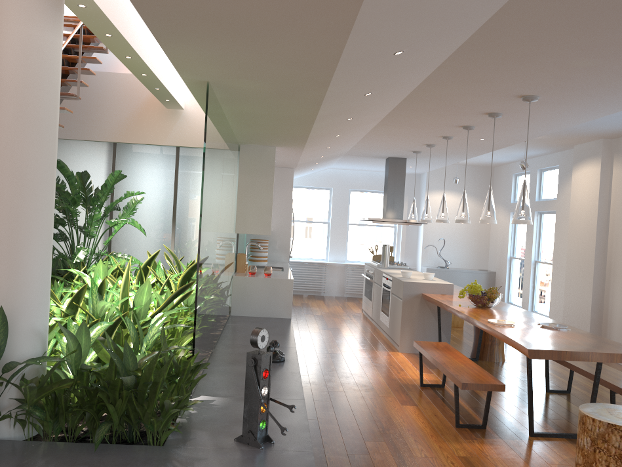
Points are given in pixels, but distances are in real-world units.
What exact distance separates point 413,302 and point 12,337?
4.85m

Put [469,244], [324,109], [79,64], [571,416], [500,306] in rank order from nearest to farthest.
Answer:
[324,109], [571,416], [79,64], [500,306], [469,244]

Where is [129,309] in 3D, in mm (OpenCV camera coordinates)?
(-1186, 494, 3778)

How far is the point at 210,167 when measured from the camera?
3.78 m

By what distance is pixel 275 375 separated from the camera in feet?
13.4

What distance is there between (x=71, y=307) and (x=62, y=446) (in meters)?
1.22

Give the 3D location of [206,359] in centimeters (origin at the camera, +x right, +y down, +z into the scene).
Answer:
(-76, 92, 421)

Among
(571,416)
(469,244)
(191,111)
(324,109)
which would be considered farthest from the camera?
(469,244)

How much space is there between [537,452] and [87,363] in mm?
2949

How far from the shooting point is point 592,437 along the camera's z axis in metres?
3.46

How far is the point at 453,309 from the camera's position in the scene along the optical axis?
18.6 feet

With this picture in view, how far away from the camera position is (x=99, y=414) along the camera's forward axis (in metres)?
2.72

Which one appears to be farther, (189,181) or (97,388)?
(189,181)

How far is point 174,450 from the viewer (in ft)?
8.76

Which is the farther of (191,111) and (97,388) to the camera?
(191,111)

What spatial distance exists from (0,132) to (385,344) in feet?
17.8

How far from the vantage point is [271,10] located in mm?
2241

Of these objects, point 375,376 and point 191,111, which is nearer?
point 375,376

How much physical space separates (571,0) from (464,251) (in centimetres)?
887

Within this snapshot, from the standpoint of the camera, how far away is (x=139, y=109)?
6.89 meters

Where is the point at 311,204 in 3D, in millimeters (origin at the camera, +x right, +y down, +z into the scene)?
(12, -587, 11704)

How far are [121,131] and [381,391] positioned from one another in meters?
4.25

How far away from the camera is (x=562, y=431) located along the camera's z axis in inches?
173
